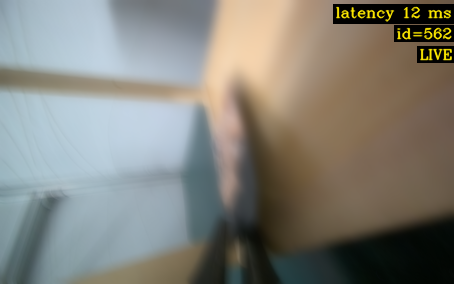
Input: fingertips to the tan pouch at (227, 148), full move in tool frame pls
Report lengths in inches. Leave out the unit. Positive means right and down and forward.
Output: [-0.2, -1.2, 1.4]
